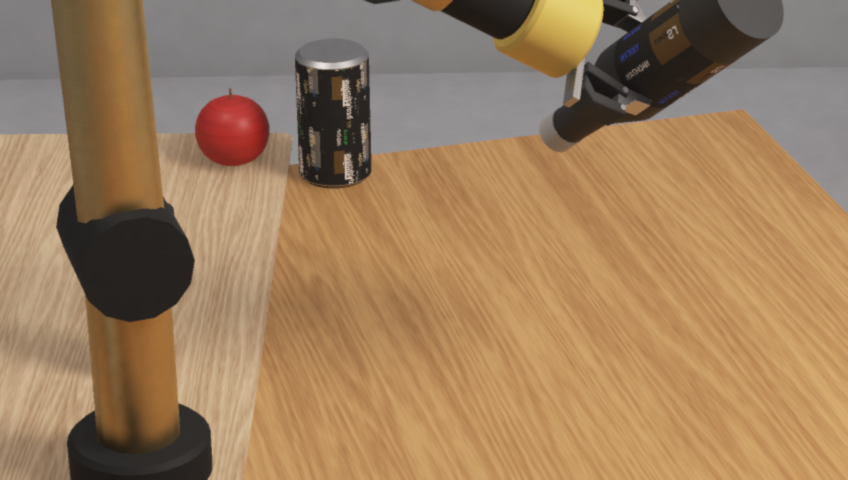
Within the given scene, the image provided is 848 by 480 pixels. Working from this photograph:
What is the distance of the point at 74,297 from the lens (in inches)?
76.19

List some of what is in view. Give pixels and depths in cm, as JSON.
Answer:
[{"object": "bottle", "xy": [671, 57], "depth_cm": 162.8}]

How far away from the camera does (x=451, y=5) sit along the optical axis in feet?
5.274

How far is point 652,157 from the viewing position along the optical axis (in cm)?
217.3

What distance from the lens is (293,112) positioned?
4.366 metres

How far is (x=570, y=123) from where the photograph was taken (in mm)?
1740

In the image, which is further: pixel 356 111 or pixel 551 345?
pixel 356 111

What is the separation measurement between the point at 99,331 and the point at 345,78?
0.524 metres

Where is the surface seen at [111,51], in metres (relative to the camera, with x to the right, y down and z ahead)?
(-0.201, -0.121, 1.514)

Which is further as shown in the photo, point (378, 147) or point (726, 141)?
point (378, 147)

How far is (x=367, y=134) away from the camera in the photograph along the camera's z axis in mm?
2114

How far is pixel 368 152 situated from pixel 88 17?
2.120ft

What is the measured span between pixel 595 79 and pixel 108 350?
1.270 feet

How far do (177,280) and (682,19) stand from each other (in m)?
0.388

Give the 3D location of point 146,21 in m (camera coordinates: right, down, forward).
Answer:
(-0.528, -0.416, 4.472)

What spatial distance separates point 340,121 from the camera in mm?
2087

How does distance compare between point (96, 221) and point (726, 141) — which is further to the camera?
point (726, 141)

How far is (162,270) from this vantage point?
1580 millimetres
